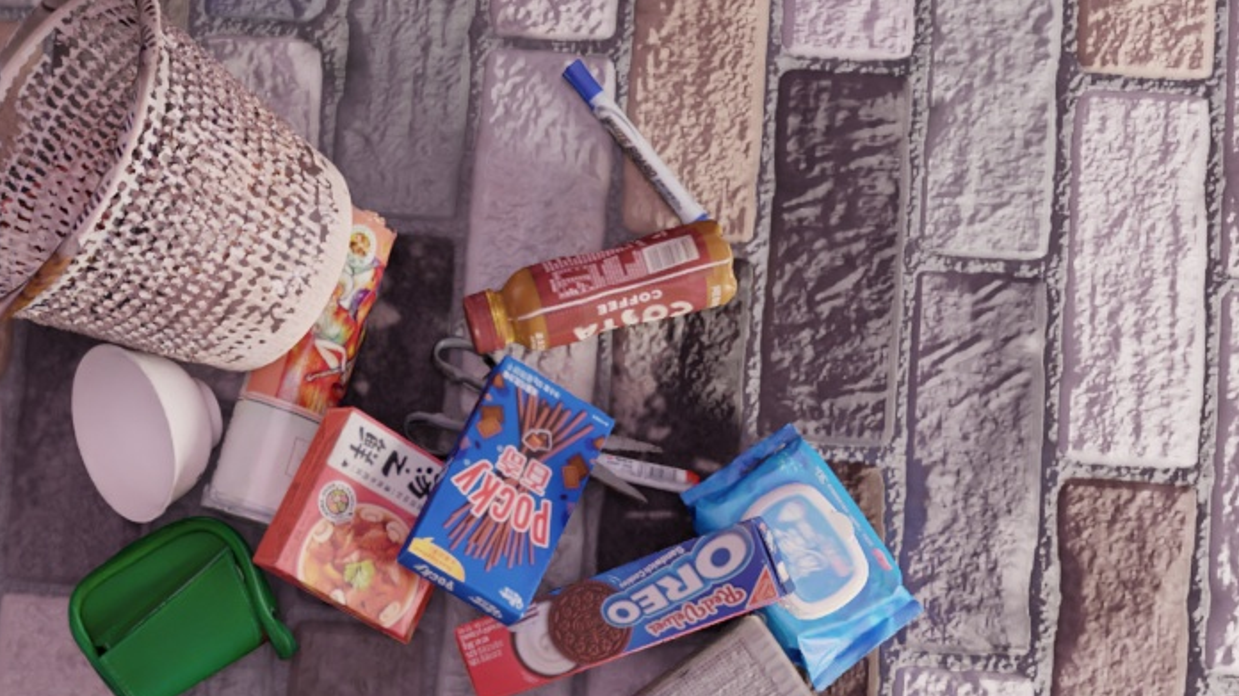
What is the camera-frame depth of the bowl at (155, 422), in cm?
107.4
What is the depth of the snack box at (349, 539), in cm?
104.6
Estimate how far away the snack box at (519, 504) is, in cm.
103.4
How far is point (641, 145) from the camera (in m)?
1.10
